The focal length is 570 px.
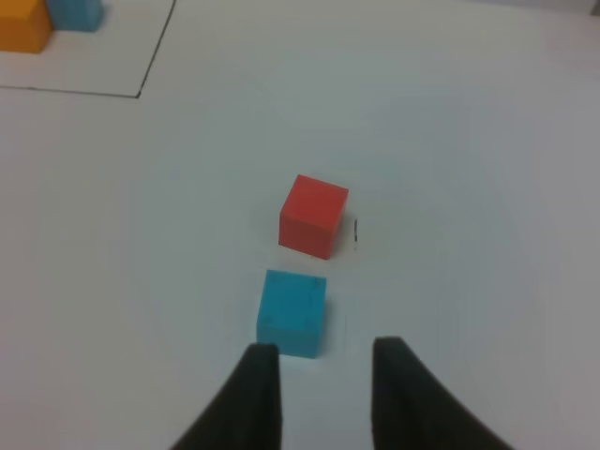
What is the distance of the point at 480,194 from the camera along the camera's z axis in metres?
0.482

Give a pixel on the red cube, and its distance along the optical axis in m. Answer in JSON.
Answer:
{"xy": [313, 214], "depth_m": 0.401}

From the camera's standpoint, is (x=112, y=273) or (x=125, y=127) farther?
(x=125, y=127)

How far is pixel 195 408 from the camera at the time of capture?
352mm

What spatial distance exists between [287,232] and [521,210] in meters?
0.201

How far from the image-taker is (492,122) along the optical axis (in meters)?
0.540

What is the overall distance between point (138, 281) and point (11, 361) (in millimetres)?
91

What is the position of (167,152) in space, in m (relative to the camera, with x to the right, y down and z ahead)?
(-0.114, -0.062, 0.485)

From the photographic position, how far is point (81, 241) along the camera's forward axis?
16.61 inches

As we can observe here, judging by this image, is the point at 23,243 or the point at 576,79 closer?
the point at 23,243

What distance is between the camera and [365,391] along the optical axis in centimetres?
36.7

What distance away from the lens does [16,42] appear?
1.771ft

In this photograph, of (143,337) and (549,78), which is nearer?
(143,337)

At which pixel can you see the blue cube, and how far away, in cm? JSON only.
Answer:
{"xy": [292, 313], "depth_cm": 35.8}

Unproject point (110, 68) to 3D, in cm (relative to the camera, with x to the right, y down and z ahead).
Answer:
(-18.2, -14.9, 54.6)

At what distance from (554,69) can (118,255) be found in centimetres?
47.2

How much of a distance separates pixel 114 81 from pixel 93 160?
0.103 metres

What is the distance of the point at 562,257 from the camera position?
446 mm

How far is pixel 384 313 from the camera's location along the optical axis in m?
0.404
